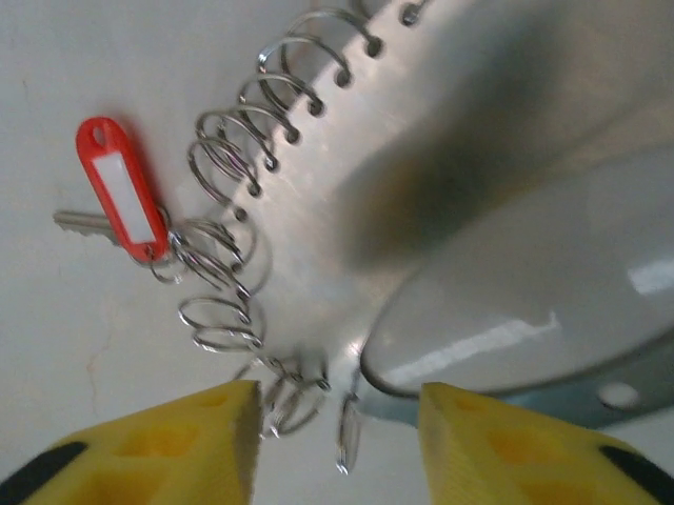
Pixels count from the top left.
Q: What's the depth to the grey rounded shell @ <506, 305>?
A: The distance from the camera to the grey rounded shell @ <506, 305> is 10.9 cm.
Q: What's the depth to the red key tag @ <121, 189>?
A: The distance from the camera to the red key tag @ <121, 189> is 13.2 cm.
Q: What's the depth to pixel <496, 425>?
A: The distance from the camera to pixel <496, 425> is 7.0 cm.
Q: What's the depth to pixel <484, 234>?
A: The distance from the camera to pixel <484, 234> is 10.4 cm.
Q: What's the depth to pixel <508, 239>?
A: The distance from the camera to pixel <508, 239> is 10.3 cm.
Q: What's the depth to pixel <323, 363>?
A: The distance from the camera to pixel <323, 363> is 13.7 cm.
